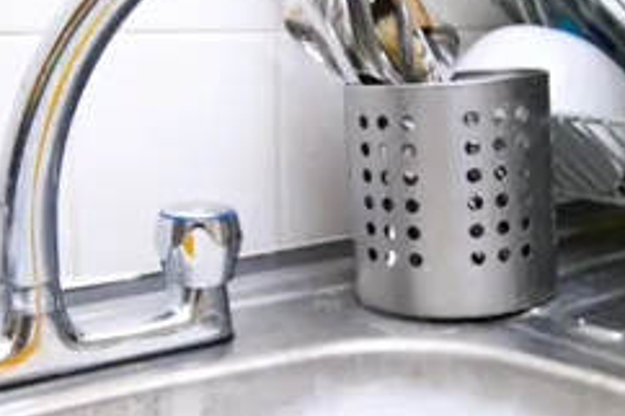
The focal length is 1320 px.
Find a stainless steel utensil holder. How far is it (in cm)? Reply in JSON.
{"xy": [453, 195], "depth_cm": 68.9}
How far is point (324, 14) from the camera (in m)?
0.723
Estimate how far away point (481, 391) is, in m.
0.688
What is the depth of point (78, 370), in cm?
65.5
